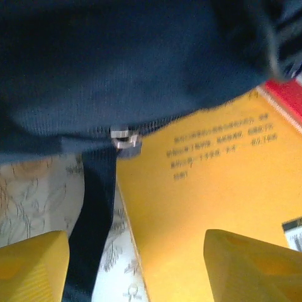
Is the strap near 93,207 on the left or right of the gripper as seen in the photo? left
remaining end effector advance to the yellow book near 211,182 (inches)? 2.2 inches
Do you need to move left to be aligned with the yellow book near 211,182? no
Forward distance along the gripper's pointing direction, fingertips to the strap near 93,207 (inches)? 2.2 inches
